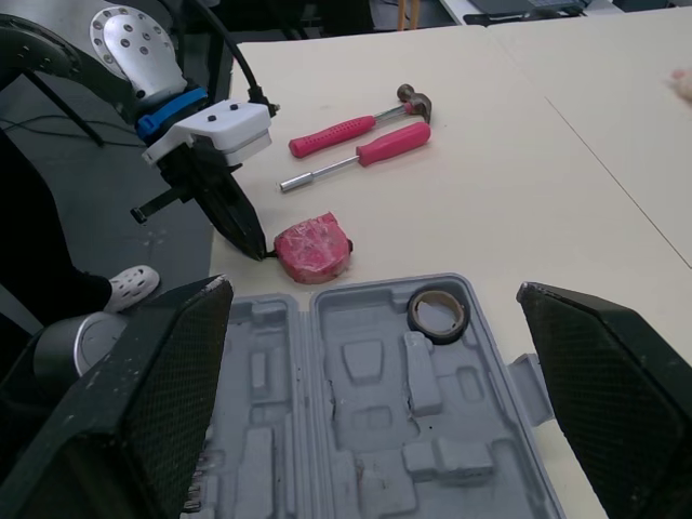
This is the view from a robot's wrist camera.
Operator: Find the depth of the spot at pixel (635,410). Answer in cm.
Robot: 6.3 cm
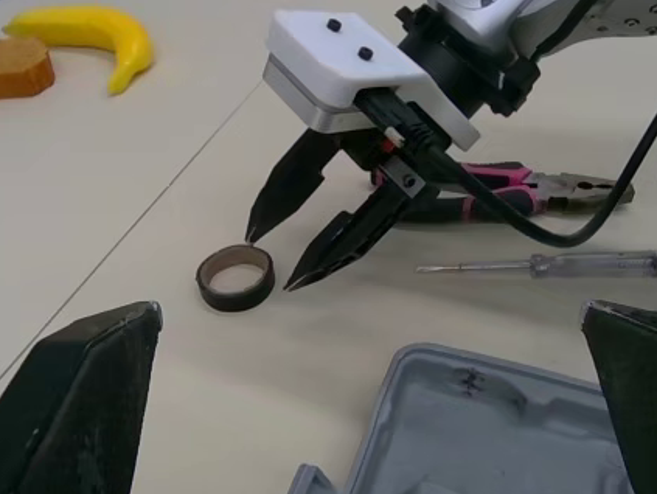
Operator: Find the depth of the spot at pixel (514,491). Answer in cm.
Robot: 23.4 cm
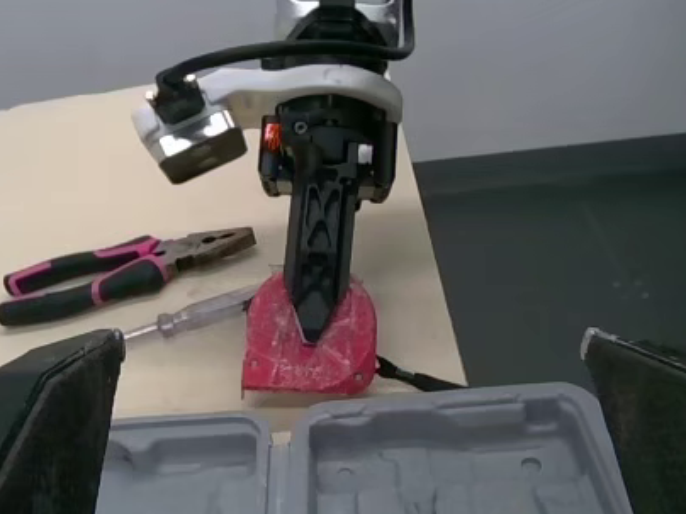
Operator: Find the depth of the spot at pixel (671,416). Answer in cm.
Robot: 8.1 cm
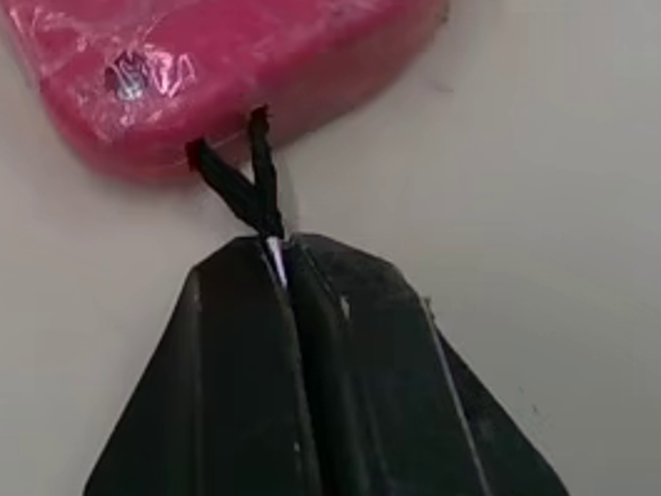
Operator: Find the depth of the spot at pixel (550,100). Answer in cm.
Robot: 11.2 cm
